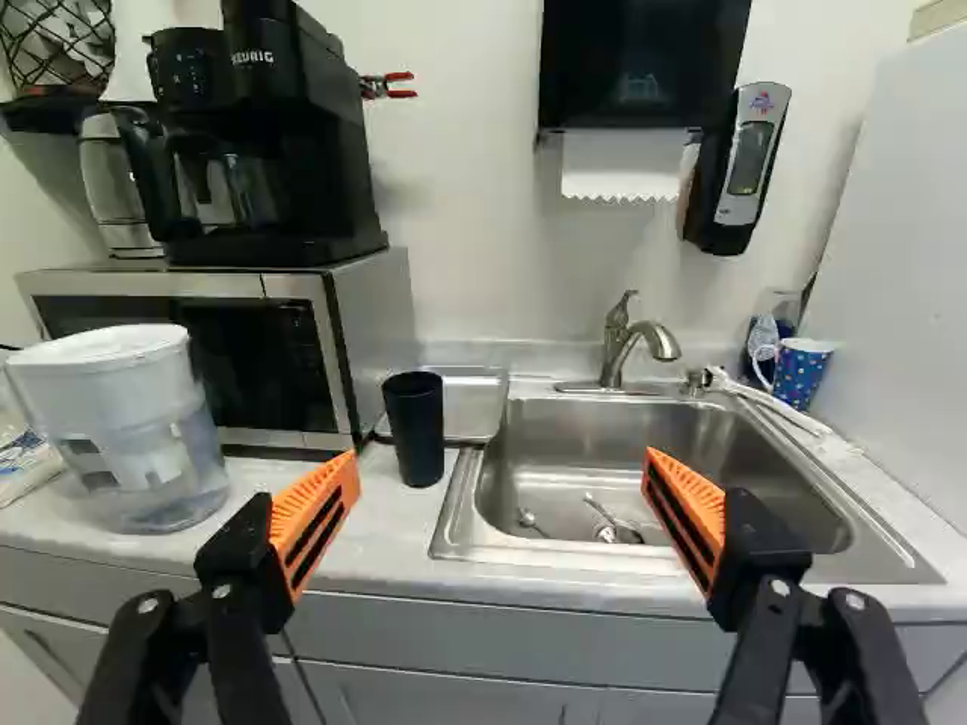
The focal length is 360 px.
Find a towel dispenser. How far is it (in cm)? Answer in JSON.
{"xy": [642, 68], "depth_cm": 51.5}
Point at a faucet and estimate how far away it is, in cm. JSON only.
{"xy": [617, 346], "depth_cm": 78.1}
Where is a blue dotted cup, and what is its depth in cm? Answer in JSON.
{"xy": [800, 372], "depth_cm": 73.6}
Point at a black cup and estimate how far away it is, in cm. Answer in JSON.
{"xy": [413, 429], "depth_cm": 53.2}
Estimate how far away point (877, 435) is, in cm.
62.0
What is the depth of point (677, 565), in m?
0.444
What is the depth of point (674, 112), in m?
0.540
